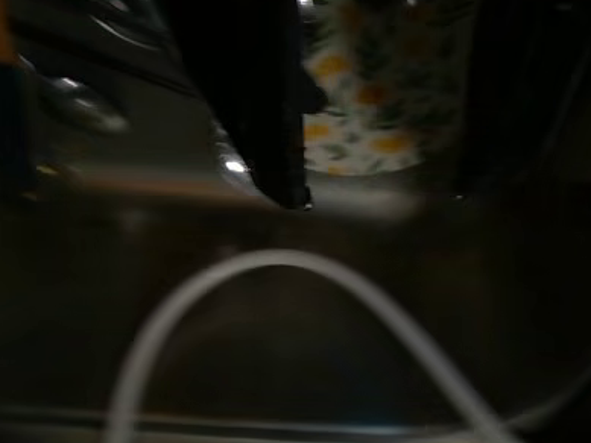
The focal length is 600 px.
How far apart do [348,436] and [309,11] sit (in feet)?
0.867

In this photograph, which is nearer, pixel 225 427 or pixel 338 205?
pixel 225 427

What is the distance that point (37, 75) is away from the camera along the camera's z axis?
401 millimetres

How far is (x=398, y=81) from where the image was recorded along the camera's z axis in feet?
1.348

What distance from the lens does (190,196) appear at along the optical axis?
0.468 metres

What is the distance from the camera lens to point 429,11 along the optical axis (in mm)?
375

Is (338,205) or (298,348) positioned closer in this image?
(298,348)

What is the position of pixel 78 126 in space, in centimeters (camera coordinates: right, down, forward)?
(-15.0, -6.5, 43.3)

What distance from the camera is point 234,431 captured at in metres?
0.368

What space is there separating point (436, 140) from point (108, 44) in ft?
0.749

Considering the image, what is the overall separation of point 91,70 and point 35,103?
0.150 feet

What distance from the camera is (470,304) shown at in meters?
0.388

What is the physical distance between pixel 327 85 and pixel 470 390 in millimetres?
222

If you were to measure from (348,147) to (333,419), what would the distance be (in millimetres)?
197

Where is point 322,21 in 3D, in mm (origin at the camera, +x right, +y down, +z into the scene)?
(17, -123, 387)

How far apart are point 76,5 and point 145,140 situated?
108mm

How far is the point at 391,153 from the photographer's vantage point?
1.472ft

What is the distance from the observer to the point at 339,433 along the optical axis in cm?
36.5

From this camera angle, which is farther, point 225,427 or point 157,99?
point 157,99

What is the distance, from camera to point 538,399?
0.340m

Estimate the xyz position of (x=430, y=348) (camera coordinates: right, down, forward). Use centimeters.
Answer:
(8.7, 8.2, 38.1)
